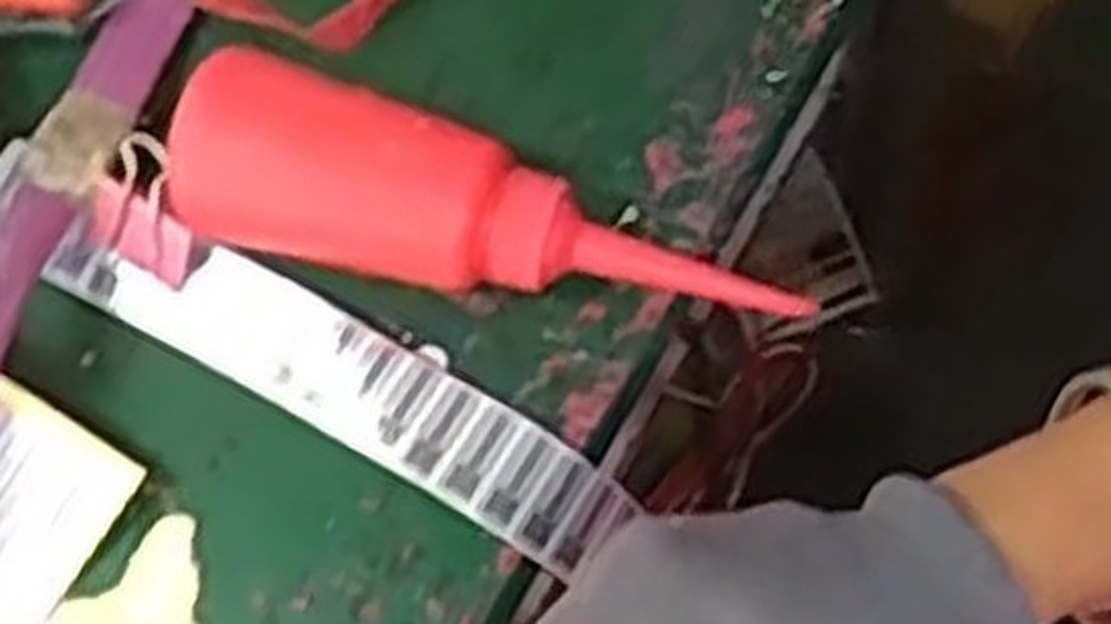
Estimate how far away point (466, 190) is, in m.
0.408
